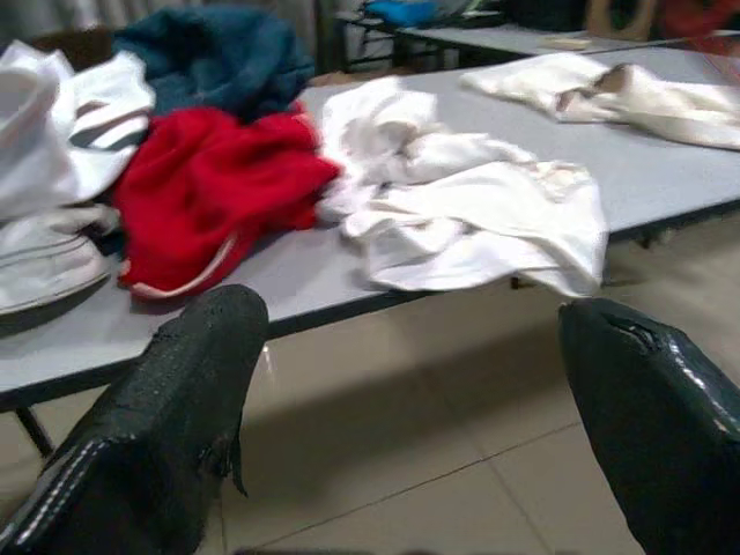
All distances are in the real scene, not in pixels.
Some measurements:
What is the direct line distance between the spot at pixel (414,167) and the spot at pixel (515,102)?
about 407 millimetres
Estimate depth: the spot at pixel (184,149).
about 383 millimetres
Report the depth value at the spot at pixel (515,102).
about 776 millimetres
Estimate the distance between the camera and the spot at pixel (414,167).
about 467 millimetres
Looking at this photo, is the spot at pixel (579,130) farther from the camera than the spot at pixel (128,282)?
yes
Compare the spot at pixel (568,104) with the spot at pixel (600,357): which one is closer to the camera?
the spot at pixel (600,357)
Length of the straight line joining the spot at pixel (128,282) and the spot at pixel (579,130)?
about 591 millimetres
